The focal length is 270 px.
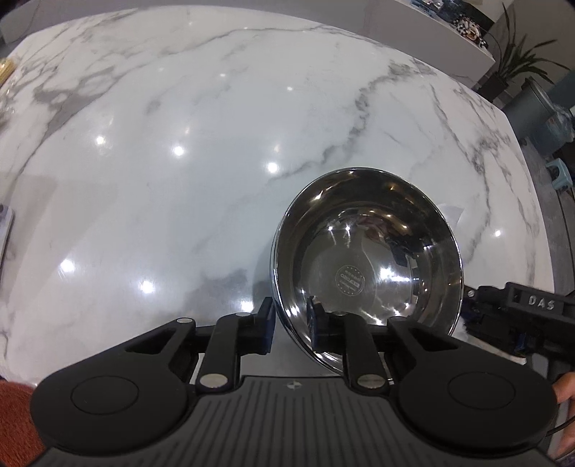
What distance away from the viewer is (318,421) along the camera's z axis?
0.047 metres

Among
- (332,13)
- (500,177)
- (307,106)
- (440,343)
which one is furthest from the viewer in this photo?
(332,13)

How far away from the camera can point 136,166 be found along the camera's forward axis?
18.9 centimetres

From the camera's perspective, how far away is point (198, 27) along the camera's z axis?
0.879 ft

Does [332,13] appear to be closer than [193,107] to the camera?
No

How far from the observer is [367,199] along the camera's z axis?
184 millimetres

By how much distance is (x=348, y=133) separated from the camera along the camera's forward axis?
9.86 inches

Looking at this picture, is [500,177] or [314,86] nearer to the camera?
[314,86]

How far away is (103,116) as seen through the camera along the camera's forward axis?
0.196 m

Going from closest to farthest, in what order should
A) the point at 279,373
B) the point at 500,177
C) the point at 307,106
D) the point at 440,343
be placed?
the point at 440,343, the point at 279,373, the point at 307,106, the point at 500,177

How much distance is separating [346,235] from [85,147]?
0.805 feet

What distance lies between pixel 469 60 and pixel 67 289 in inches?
65.32

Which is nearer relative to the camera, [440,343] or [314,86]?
[440,343]

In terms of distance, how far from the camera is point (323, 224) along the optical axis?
0.604ft

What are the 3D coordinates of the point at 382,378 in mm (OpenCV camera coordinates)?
(23, 36, 61)

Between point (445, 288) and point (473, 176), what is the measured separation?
21.1 cm

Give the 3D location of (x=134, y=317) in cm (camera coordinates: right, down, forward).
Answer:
(-10.8, 5.3, 15.6)

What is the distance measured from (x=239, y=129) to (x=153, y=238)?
120 mm

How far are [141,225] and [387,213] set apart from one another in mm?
183

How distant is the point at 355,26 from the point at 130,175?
129.0cm

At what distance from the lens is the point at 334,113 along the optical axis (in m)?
0.256

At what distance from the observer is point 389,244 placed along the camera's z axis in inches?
7.70

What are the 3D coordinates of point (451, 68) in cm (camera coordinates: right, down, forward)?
(84.1, -91.1, 102.2)
